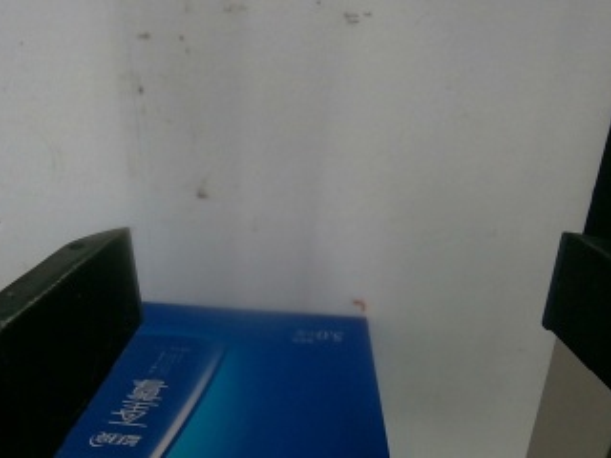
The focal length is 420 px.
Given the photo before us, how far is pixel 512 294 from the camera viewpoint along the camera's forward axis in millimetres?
295

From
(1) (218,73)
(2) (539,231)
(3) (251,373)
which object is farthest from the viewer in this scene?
(2) (539,231)

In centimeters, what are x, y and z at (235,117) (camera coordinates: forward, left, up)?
(26.3, 4.4, 7.1)

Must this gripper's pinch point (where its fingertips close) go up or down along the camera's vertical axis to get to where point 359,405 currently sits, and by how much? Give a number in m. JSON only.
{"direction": "down", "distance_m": 0.084}

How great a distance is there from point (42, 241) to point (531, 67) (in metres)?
0.35

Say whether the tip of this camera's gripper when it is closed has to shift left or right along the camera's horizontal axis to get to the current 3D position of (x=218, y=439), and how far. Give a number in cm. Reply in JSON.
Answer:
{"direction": "left", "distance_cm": 4.8}

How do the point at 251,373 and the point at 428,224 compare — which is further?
the point at 428,224

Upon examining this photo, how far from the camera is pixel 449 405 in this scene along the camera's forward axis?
0.33 meters

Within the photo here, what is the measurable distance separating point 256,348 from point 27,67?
0.23m

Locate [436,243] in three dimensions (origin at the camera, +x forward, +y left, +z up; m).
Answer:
(0.285, -0.089, -0.010)

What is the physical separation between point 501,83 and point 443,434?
269mm

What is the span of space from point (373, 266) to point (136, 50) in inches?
8.17

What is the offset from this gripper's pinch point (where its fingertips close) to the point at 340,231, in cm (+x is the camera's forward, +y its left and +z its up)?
(17.1, -1.6, 0.6)

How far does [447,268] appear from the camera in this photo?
0.29 meters

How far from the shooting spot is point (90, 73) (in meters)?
0.26

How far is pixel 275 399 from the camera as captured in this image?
0.21 m

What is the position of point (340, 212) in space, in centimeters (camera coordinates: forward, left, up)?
(28.1, -2.4, 1.1)

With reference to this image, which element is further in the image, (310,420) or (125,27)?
(125,27)

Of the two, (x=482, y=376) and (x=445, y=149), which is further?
(x=482, y=376)

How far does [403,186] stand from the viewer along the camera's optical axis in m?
0.27

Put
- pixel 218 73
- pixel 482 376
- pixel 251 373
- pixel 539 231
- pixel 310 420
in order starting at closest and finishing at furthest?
pixel 310 420, pixel 251 373, pixel 218 73, pixel 539 231, pixel 482 376

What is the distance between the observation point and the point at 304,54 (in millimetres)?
250

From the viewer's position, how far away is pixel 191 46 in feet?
0.82

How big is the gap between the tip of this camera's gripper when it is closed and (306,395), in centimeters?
13.4

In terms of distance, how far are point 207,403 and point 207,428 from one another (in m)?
0.02

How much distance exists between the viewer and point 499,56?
0.808ft

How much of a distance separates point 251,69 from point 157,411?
199 mm
